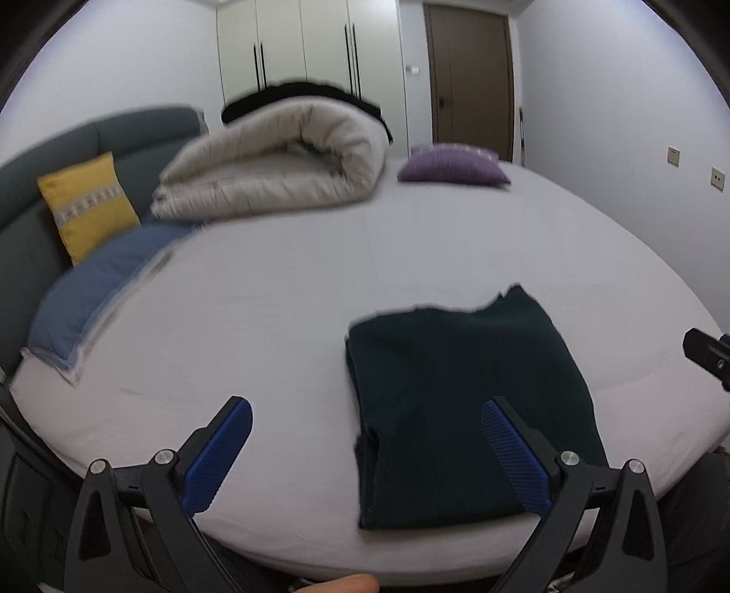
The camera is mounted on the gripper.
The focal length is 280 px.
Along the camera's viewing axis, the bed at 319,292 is 474 mm out.
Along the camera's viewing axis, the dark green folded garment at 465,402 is 260 mm out.
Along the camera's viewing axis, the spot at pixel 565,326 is 342 mm out.
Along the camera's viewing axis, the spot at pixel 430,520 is 176 mm out.
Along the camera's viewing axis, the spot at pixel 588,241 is 537 mm out.
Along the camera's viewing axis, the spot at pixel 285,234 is 688 mm out.
